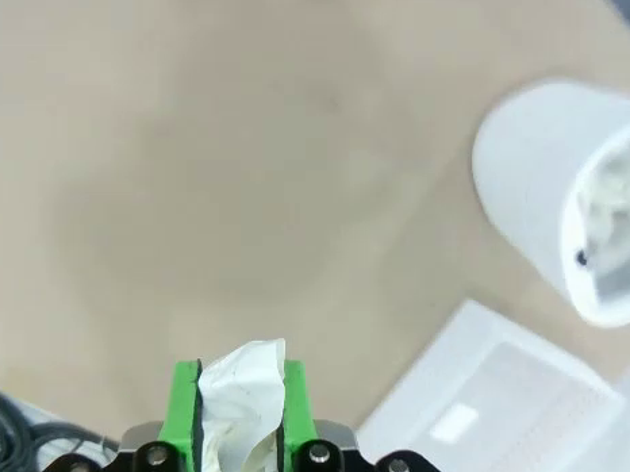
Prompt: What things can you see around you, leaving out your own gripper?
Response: Crumpled white paper, a white round container, a flat white box-like item, dark cables

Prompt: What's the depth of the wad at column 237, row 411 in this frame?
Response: Looks like 5.4 in.

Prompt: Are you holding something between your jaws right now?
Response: Yes, there is something between my jaws.

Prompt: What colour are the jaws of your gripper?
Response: Bright green

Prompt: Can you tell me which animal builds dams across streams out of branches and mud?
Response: The beaver

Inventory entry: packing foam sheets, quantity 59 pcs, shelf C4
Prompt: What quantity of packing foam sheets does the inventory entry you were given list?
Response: 59 pcs

